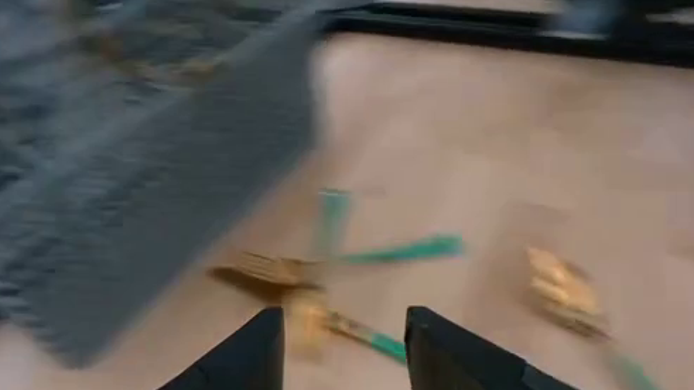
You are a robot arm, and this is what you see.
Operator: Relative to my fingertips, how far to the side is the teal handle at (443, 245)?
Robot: Right: 89 mm.
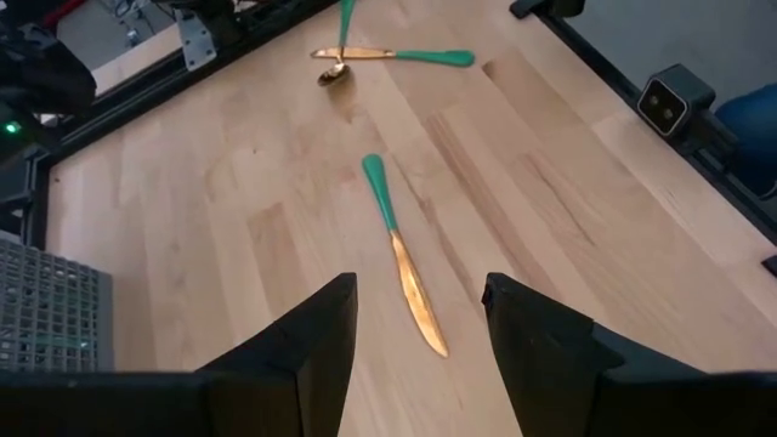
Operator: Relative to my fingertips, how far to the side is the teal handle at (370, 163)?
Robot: Left: 35 mm.
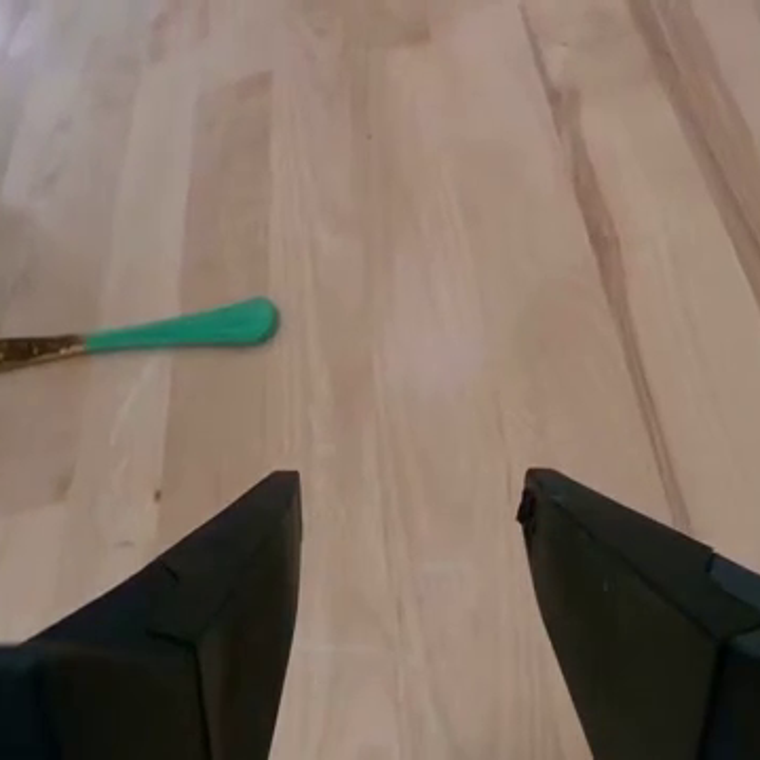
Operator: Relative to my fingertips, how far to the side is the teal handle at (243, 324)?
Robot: Left: 59 mm.
